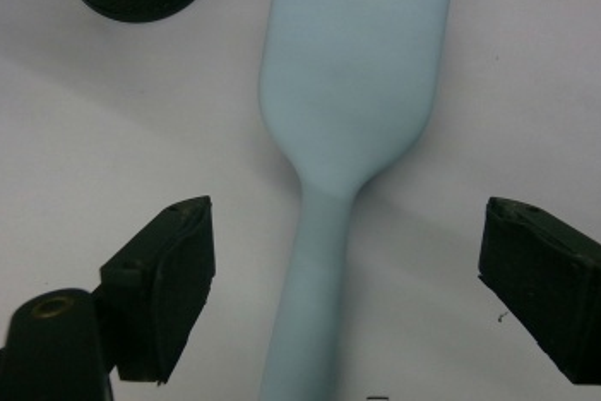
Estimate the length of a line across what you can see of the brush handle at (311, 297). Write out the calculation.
True size ≈ 2.2 cm
Endpoints: (282, 292), (339, 303)
Apparent size = sqrt((339 - 282)^2 + (303 - 292)^2) = 58 px
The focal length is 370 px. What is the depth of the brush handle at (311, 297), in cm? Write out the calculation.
Distance = focal length * true size / apparent size = 370 * 2.2 / 58 = 14.0 cm
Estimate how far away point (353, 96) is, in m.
0.136
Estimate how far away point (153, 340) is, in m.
0.066
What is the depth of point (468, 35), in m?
0.178
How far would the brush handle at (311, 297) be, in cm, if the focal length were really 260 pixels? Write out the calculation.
Distance = focal length * true size / apparent size = 260 * 2.2 / 58 = 9.9 cm
